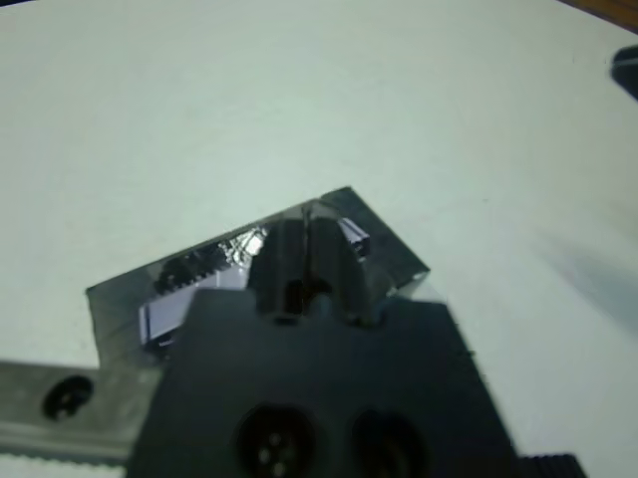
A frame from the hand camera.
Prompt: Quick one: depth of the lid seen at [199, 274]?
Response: 0.113 m or so.

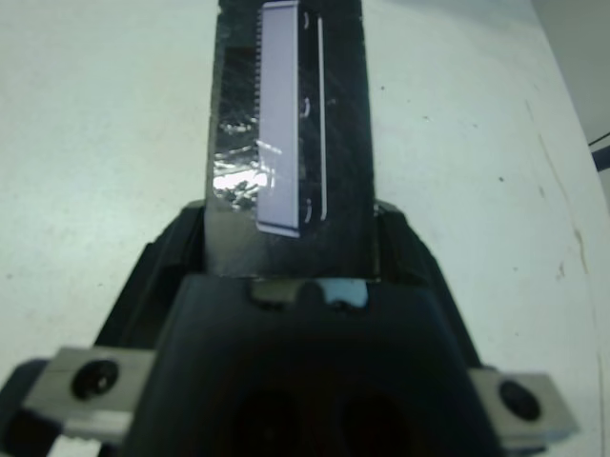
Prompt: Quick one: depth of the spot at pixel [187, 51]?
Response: 0.153 m or so.

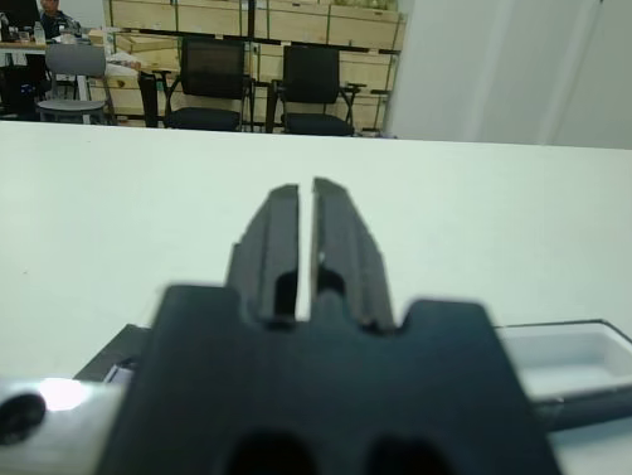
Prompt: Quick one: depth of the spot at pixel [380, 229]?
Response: 0.357 m or so.

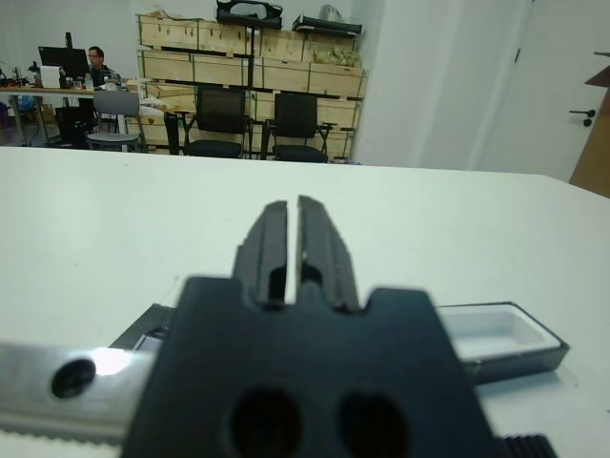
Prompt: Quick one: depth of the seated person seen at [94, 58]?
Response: 2.746 m or so.

